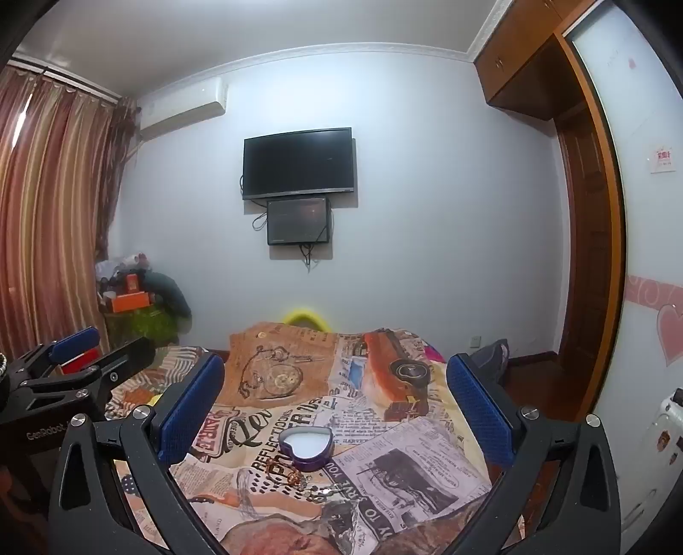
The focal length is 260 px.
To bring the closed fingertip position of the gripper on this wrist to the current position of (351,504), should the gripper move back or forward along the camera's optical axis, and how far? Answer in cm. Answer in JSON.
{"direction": "forward", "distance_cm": 14.1}

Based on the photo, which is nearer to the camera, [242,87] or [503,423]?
[503,423]

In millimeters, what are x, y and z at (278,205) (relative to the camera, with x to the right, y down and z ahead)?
(-338, -478, 1585)

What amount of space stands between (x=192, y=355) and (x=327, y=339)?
69.7 centimetres

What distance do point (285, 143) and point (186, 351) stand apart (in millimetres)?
1379

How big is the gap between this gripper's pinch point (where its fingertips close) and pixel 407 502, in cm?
32.6

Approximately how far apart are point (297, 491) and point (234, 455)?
15.0cm

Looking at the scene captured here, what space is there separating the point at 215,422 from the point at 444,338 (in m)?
1.603

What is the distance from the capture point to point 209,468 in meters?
0.342

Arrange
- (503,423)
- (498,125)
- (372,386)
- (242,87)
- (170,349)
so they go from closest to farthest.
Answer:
(503,423), (372,386), (170,349), (498,125), (242,87)

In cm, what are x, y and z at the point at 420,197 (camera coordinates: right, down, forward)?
(56.3, -55.0, 157.8)

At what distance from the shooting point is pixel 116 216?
175.7 cm

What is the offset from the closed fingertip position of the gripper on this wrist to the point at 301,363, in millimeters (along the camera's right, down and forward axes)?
(-108, 239, 730)

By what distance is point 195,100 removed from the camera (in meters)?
1.463

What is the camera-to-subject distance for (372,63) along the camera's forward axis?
1.457 metres

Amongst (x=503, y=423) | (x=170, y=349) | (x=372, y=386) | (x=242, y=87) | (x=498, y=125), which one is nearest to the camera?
(x=503, y=423)

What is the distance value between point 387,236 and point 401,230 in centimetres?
9.8

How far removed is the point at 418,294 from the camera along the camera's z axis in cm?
166.7

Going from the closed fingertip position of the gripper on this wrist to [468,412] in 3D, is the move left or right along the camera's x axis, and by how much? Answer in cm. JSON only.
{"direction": "right", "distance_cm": 5.5}

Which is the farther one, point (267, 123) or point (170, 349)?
point (267, 123)

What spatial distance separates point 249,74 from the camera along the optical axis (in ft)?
5.023

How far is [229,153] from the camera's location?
163.8 centimetres

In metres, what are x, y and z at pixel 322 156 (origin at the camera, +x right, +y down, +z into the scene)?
(-0.063, -0.792, 1.524)

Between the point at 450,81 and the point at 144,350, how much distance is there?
7.423 feet

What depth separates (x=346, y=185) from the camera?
5.059 ft

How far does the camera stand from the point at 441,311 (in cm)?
167.0
